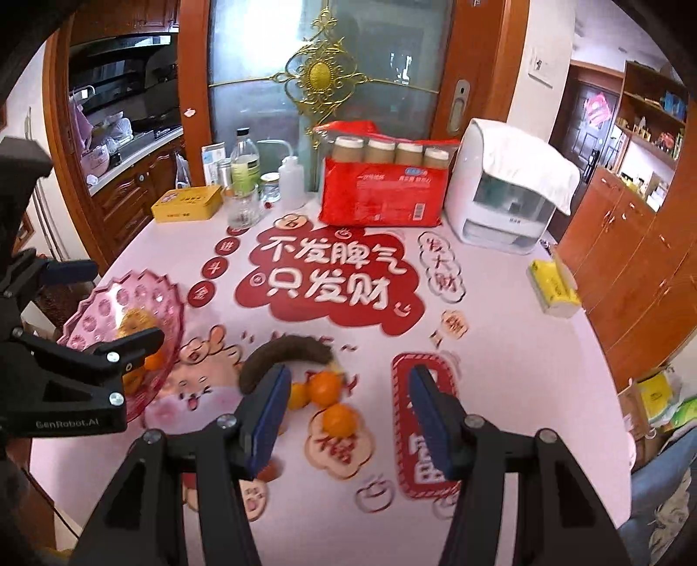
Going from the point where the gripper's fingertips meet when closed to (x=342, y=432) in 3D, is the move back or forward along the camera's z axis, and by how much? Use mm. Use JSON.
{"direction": "forward", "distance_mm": 142}

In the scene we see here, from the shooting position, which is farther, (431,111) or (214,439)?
(431,111)

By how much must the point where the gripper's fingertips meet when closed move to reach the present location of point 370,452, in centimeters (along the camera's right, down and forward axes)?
(2.4, 14.6, 15.2)

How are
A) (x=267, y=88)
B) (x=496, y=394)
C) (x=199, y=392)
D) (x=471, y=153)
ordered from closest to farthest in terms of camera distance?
1. (x=199, y=392)
2. (x=496, y=394)
3. (x=471, y=153)
4. (x=267, y=88)

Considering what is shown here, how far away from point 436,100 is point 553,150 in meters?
0.315

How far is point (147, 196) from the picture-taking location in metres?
1.211

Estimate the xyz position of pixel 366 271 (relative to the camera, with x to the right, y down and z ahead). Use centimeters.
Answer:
(3.1, -5.3, 49.2)

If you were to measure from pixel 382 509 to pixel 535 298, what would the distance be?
0.522 meters

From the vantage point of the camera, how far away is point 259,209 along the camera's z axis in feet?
2.005

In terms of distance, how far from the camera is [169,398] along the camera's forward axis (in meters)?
0.288

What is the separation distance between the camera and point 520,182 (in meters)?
0.418

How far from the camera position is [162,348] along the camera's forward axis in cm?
30.2

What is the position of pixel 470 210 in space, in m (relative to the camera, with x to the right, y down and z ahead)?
(0.262, -0.195, 0.515)

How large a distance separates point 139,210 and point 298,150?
1.253m

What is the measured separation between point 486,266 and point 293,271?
418mm

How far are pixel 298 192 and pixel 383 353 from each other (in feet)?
1.430

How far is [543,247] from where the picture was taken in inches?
25.80

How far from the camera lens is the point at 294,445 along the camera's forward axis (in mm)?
278

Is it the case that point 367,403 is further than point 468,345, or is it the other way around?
point 468,345

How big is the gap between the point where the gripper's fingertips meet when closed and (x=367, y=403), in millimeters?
220

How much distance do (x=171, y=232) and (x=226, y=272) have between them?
248 mm

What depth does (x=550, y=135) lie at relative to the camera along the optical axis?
0.484 meters

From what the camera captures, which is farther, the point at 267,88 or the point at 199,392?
the point at 267,88

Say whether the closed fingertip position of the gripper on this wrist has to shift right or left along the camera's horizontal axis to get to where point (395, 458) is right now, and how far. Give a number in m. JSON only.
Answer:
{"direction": "right", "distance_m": 0.055}

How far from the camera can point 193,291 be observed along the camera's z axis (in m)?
0.419

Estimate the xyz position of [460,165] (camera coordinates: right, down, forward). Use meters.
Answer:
(0.253, -0.309, 0.517)

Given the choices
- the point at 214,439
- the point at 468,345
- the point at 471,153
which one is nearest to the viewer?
the point at 214,439
